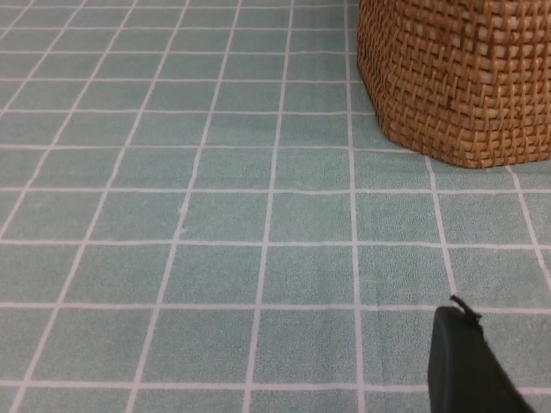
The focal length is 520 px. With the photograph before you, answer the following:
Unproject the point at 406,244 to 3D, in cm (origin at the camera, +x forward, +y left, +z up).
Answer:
(28.5, -7.3, -2.1)

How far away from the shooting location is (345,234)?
29.3 cm

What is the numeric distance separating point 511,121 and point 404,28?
0.275 ft

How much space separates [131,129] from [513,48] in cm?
25.4

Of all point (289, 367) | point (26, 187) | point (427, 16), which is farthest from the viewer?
point (26, 187)

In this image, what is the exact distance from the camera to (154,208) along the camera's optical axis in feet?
1.04

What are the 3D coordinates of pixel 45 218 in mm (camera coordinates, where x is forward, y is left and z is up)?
(316, 135, -7)

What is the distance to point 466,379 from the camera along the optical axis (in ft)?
0.27

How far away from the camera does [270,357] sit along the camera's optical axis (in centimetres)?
24.1

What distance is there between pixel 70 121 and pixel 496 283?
12.09 inches

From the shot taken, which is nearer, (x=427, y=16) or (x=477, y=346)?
(x=477, y=346)

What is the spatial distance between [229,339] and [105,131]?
0.654ft

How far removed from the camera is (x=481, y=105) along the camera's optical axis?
29.3cm

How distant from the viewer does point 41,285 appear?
28.0 cm

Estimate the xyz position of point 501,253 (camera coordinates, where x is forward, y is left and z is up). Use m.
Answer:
(0.276, -0.124, -0.026)

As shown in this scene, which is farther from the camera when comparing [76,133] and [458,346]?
[76,133]

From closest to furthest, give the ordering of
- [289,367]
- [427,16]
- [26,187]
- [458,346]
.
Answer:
[458,346] → [289,367] → [427,16] → [26,187]

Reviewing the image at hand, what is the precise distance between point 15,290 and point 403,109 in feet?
0.80

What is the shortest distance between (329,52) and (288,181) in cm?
16.9

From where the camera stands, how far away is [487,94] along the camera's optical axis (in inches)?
11.37

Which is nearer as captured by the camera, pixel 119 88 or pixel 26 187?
pixel 26 187

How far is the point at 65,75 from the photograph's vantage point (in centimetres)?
43.6

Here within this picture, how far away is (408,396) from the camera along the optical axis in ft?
0.73
